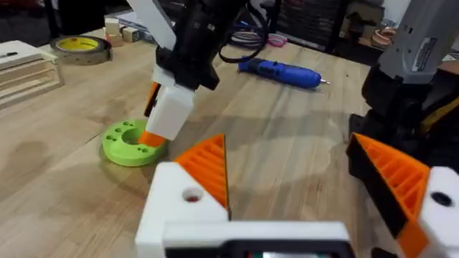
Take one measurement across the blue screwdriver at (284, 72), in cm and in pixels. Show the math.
Actual size ≈ 4.2 cm
Edges: (282, 82), (286, 64)
Apparent size = √((286 − 282)² + (82 − 64)²) = 18 px
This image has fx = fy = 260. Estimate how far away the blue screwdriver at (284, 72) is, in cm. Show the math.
Distance from the camera = focal length × actual size / apparent size = 260 × 4.2 / 18 = 60.7 cm
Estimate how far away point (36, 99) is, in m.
0.443
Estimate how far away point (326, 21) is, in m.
1.567
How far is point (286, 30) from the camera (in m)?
1.702
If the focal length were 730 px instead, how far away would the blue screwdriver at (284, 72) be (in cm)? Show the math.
Distance from the camera = focal length × actual size / apparent size = 730 × 4.2 / 18 = 170.3 cm
